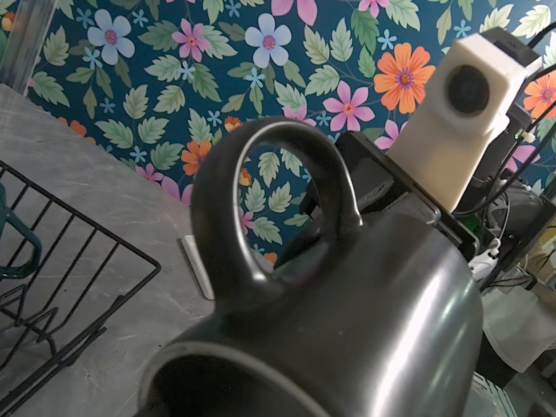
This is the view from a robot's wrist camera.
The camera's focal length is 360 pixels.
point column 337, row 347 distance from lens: 0.07 meters
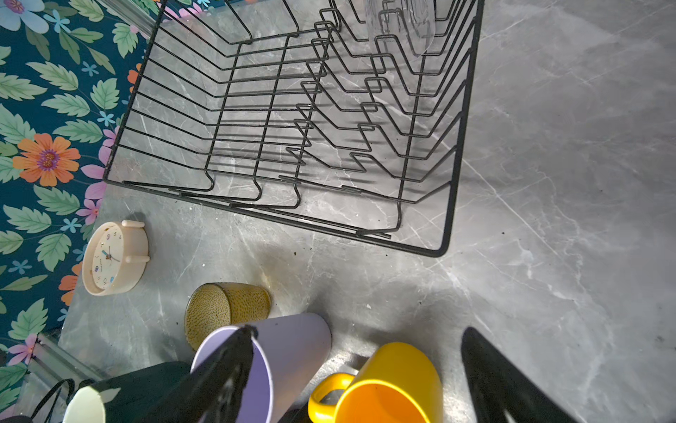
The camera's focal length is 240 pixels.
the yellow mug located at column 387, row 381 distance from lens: 0.18 meters
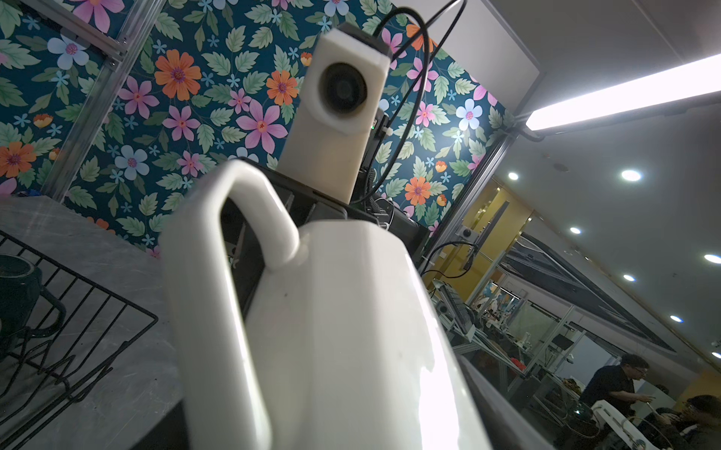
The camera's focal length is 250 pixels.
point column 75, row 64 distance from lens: 0.58 meters
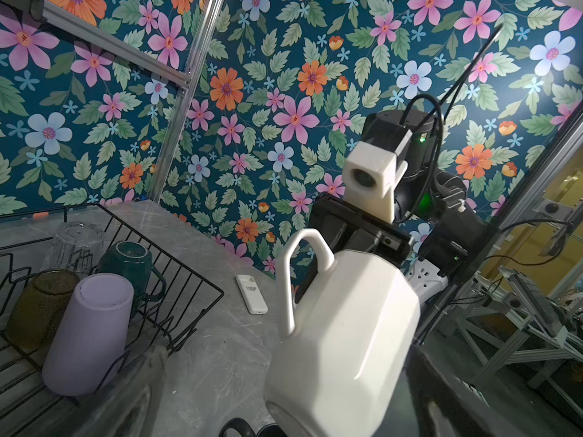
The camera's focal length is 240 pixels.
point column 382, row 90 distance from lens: 0.70 meters
